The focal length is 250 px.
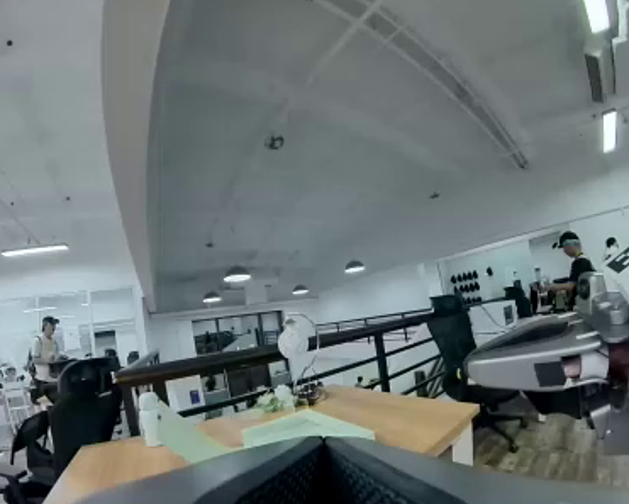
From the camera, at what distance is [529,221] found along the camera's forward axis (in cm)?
452.1

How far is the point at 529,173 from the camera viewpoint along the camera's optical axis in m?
4.312

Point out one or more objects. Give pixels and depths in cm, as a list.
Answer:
- box [277, 425]: 67.0 cm

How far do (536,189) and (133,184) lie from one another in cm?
641.8

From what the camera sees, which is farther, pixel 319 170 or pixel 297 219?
pixel 297 219

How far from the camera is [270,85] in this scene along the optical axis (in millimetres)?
2577

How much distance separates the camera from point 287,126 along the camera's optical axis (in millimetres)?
3141

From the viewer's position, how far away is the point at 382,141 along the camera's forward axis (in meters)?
3.671

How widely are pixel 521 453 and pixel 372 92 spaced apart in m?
3.751

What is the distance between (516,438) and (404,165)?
161.93 inches

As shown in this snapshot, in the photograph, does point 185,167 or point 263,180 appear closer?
point 185,167

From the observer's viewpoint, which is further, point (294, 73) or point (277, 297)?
point (277, 297)

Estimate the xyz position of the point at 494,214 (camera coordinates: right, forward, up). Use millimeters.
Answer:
(3884, 4958, 976)

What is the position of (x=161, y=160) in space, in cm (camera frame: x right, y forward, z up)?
(-196.7, 311.9, 125.8)

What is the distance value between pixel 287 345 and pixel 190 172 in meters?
3.319

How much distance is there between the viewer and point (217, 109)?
8.847ft

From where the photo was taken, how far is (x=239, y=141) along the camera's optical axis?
3218mm

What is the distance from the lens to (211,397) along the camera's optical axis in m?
6.711
